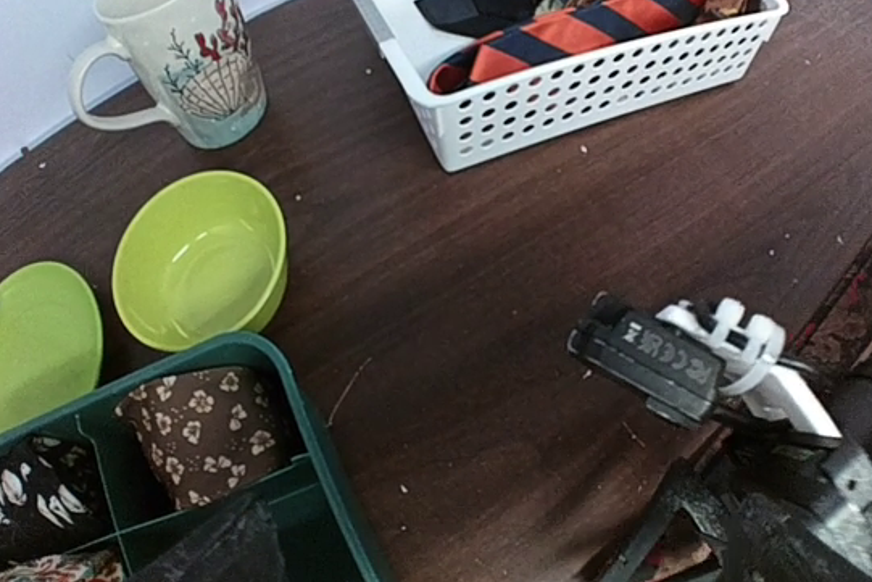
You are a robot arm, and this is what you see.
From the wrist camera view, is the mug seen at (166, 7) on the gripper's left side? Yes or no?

Yes

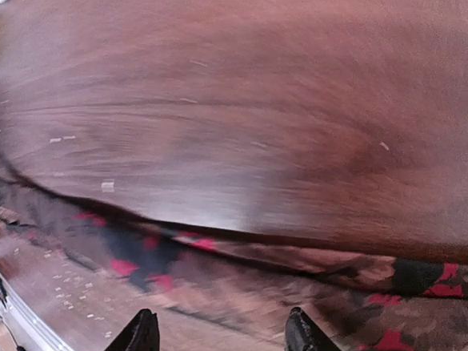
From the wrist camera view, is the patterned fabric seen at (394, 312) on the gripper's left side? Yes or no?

No

